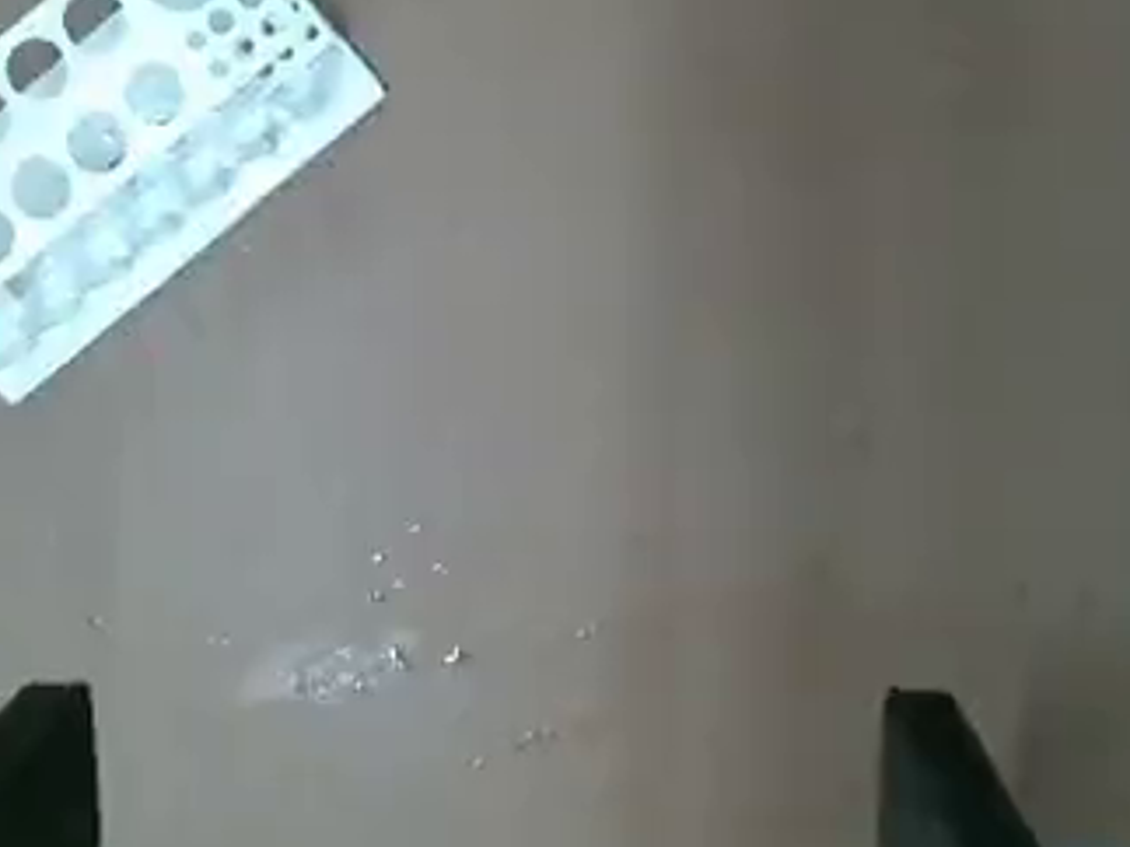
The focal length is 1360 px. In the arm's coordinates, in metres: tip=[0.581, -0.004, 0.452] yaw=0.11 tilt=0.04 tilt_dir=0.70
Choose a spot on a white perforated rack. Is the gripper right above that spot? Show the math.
White perforated rack: at (162, 92)
Spot straight below the gripper: (535, 278)
Offset right in the image ≈ -0.135 m
Offset up in the image ≈ 0.080 m
Image right, in the arm's axes = (cos(yaw), sin(yaw)) = (cos(0.11), sin(0.11)) = (0.994, 0.110)
Image up, in the arm's axes = (-sin(yaw), cos(yaw)) = (-0.110, 0.994)
Move = offset right * image right + offset up * image up = -0.135 * (0.994, 0.110) + 0.080 * (-0.110, 0.994) = (-0.143, 0.065) m
New position = tip + move = (0.581, -0.004) + (-0.143, 0.065) = (0.438, 0.061) m
Length of the move = sqrt((-0.143)^2 + 0.065^2) = 0.157 m
Lined up (within 0.02 m)? 0.157 >= 0.02, so no
